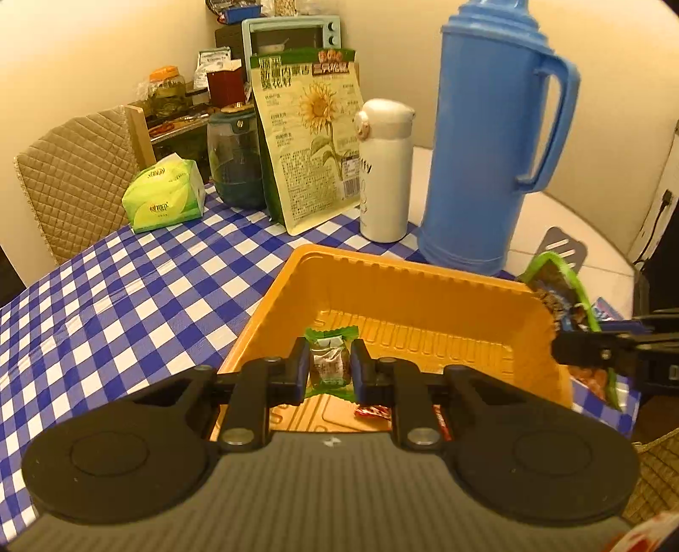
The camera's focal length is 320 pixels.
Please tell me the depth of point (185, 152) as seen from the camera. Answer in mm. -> Approximately 908 mm.
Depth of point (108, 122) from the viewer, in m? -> Point (108, 122) sits about 0.755 m away.
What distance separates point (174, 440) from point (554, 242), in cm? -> About 39.1 cm, straight-line.
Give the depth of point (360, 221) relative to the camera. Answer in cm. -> The depth is 44.1 cm.
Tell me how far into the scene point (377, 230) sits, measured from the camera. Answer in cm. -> 42.8 cm or so.
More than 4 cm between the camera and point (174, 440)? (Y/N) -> Y
